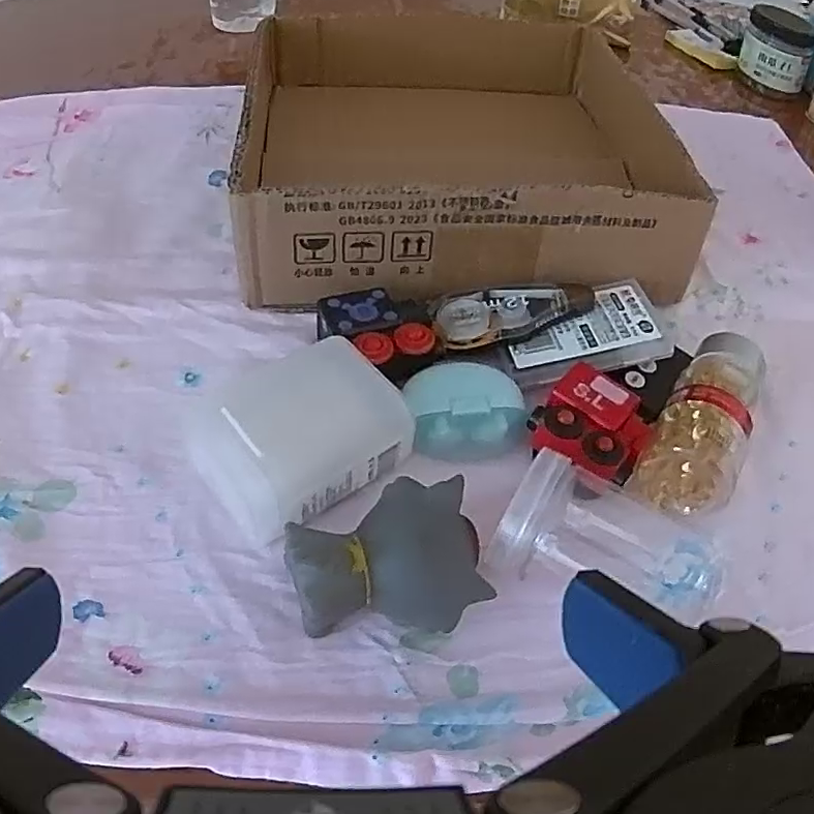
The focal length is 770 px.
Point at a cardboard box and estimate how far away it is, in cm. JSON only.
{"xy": [404, 154], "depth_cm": 49.3}
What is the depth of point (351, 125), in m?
0.516
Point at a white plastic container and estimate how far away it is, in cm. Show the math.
Pixel: (307, 429)
Edge pixels: (210, 488), (388, 379)
Size in pixels = sqrt((388 - 210)^2 + (488 - 379)^2) = 209 px
Physical size: about 8.8 cm
Depth = focal length * physical size / size in pixels = 770 * 8.8 / 209 = 32.4 cm
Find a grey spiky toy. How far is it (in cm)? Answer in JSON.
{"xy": [411, 555], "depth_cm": 27.3}
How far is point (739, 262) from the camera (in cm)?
44.0
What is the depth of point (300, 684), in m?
0.278
